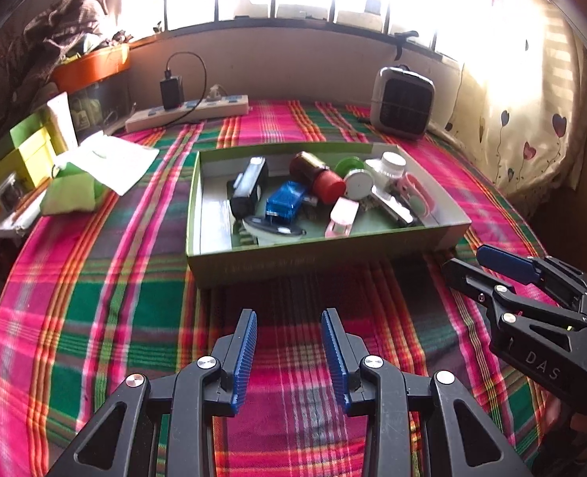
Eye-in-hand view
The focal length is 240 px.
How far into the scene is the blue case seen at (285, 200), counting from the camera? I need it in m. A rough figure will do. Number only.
0.19

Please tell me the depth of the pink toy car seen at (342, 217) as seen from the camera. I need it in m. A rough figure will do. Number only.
0.18

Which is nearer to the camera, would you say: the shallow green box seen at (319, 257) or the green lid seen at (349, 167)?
shallow green box

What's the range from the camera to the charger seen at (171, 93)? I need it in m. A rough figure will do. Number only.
0.37

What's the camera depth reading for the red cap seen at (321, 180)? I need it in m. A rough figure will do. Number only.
0.21

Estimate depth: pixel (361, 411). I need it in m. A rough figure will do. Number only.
0.06

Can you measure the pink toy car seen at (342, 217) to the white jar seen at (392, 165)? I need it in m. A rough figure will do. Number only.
0.11

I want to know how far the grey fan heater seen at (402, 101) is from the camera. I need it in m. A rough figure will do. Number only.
0.36

